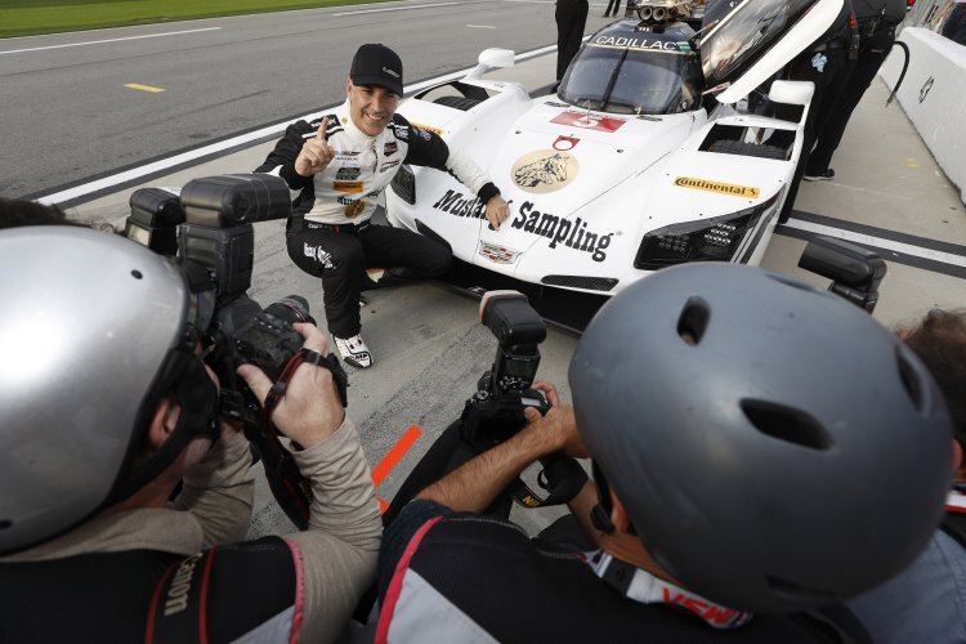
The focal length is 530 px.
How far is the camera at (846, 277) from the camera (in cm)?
156.6
